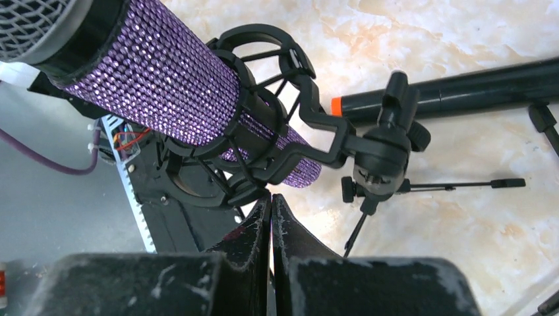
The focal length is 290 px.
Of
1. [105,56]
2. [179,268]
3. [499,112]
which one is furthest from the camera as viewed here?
[499,112]

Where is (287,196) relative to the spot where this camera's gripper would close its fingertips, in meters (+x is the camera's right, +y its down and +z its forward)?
(0.012, 0.018, 0.155)

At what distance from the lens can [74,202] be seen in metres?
0.397

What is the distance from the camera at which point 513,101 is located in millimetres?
225

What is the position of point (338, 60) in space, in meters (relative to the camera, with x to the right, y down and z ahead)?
(0.064, -0.109, 0.312)

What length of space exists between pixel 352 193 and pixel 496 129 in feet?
0.492

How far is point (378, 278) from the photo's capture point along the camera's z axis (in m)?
0.032

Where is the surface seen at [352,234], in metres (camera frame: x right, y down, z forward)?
(0.067, 0.068, 0.261)

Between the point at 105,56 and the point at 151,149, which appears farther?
the point at 151,149

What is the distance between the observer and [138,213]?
1.174 feet

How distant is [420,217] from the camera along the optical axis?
26.0 cm

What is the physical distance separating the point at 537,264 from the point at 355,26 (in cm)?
27.6

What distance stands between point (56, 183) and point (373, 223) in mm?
443

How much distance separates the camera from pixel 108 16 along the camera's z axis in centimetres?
9.1

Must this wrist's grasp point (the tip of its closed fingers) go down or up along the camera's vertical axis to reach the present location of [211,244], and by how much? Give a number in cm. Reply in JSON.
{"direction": "down", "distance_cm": 7.5}

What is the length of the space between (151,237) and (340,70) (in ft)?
0.967

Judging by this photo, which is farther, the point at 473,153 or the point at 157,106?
the point at 473,153

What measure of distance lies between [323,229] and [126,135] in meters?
0.291

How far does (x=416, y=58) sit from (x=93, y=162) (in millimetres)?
398

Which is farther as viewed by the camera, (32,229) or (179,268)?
(32,229)

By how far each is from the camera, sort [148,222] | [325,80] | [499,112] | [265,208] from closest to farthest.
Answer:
[265,208] < [499,112] < [325,80] < [148,222]

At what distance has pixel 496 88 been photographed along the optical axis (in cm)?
22.5

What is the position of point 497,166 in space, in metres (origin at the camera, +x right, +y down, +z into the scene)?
(0.191, 0.005, 0.247)

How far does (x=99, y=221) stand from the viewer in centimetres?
37.6

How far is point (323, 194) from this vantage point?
0.959 ft

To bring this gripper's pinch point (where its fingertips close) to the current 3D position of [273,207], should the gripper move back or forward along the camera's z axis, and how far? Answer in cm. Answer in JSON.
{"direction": "back", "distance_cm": 2.8}

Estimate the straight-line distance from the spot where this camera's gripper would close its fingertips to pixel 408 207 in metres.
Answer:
0.172
